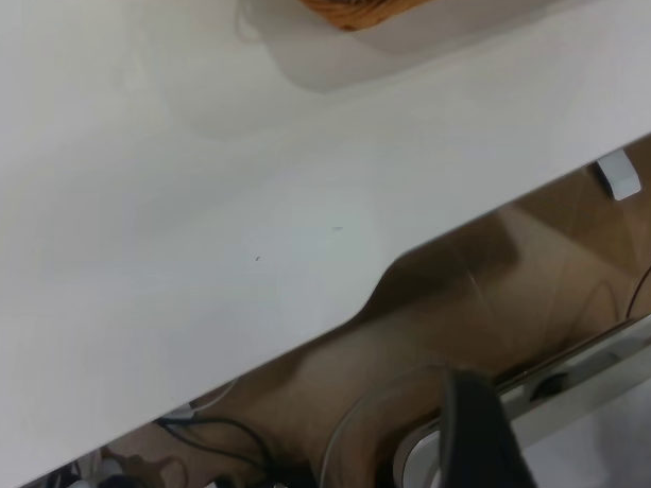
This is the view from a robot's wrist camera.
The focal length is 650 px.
[request] Where along the depth axis is the brown basket seen at [370, 6], counting from the camera?
[a] 40.2 centimetres [b] 58.0 centimetres
[reply] [a] 40.2 centimetres
[request] Where along the depth axis is the spot at [467, 280], counting from the camera?
[a] 254.3 centimetres [b] 136.3 centimetres
[reply] [b] 136.3 centimetres
[request] Where along the depth axis is the spot at [434, 406], counting from the camera?
[a] 277.7 centimetres [b] 130.4 centimetres
[reply] [b] 130.4 centimetres
[request] Where along the depth axis is the spot at [455, 337], counting from the camera?
[a] 267.0 centimetres [b] 133.8 centimetres
[reply] [b] 133.8 centimetres
